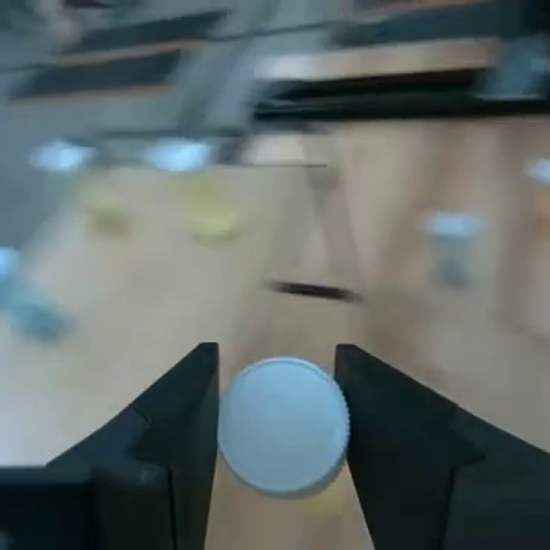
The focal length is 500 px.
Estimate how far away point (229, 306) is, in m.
0.28
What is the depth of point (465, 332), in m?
0.38
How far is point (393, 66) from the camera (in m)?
0.64
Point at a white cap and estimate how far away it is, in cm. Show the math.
Location: (284, 428)
Edges: (284, 358), (284, 495)
Size in the image = 495 − 358 = 137 px
True size ≈ 2.6 cm
Distance = focal length × true size ÷ size in the image = 500 × 2.6 ÷ 137 = 9.5 cm
